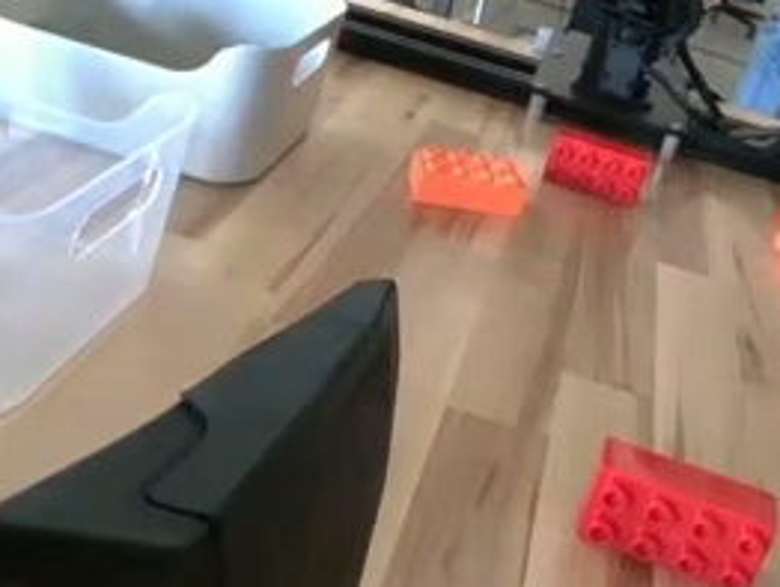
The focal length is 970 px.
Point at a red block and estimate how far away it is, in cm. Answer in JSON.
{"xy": [677, 511], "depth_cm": 32.3}
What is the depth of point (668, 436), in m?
0.40
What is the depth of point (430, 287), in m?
0.46
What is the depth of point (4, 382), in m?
0.31
